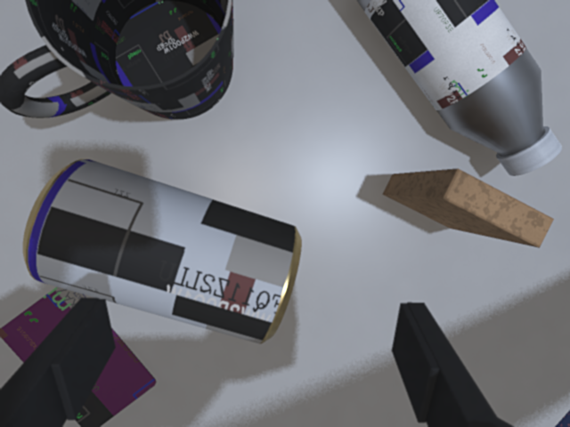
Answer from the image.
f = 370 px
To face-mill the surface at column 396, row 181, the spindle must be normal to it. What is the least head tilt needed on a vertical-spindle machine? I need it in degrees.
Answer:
90
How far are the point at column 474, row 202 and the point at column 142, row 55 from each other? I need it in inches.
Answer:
7.7
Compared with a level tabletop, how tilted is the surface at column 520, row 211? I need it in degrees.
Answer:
0
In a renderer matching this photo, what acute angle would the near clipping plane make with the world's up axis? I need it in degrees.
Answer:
83
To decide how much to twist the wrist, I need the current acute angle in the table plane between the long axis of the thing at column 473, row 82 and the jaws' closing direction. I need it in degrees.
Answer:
50
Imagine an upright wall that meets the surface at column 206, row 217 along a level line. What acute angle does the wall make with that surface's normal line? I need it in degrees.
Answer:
50
